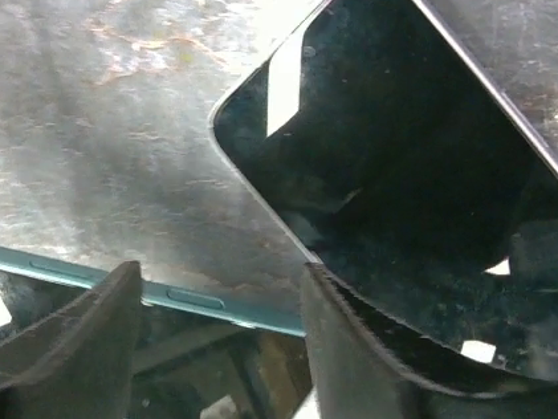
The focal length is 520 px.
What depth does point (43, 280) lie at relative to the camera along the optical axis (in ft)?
0.47

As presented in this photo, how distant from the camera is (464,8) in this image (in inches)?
5.08

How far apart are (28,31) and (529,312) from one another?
188 millimetres

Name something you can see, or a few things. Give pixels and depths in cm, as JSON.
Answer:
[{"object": "silver-rimmed phone", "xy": [430, 175], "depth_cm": 14.0}]

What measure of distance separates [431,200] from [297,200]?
3.8 centimetres

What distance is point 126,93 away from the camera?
0.577 ft

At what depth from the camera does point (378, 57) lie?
13.1cm

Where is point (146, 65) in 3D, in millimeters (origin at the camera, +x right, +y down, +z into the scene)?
(-44, -48, 168)

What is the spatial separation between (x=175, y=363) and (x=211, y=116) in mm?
82

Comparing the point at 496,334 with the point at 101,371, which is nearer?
the point at 101,371

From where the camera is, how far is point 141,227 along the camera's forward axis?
20.0cm

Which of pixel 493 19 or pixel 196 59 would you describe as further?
pixel 196 59

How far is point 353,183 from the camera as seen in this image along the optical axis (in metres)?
0.15

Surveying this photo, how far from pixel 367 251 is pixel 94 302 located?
0.08 m

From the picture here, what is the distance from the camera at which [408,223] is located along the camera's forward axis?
0.15m

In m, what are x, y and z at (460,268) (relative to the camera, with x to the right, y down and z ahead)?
(0.050, 0.016, 0.148)

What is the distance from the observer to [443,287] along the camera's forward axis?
15.2cm

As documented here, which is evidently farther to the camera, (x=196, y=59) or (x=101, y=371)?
(x=196, y=59)
